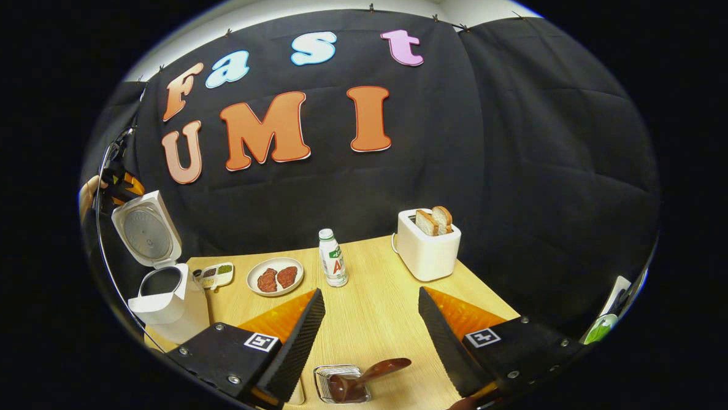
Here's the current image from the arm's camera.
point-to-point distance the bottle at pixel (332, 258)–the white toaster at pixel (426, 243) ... 23.6 cm
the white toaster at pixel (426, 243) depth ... 43.5 cm
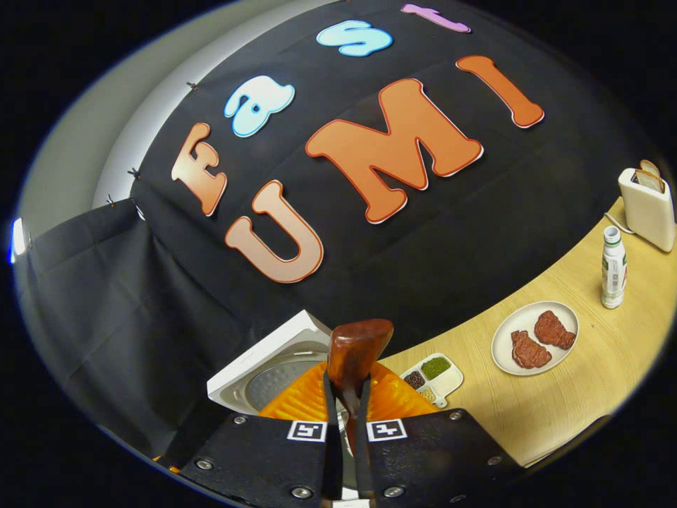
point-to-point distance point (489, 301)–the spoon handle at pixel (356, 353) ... 66.9 cm
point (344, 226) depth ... 58.5 cm
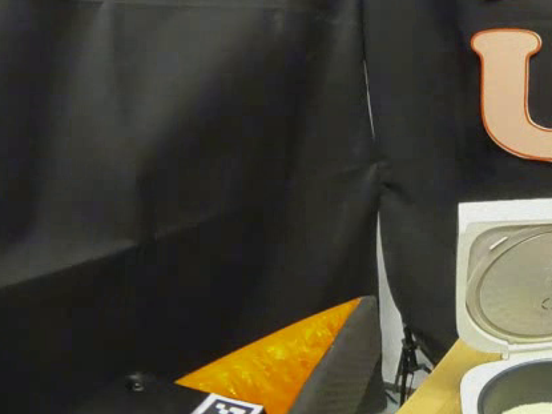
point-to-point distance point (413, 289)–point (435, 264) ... 11.7 cm
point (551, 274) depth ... 39.6 cm
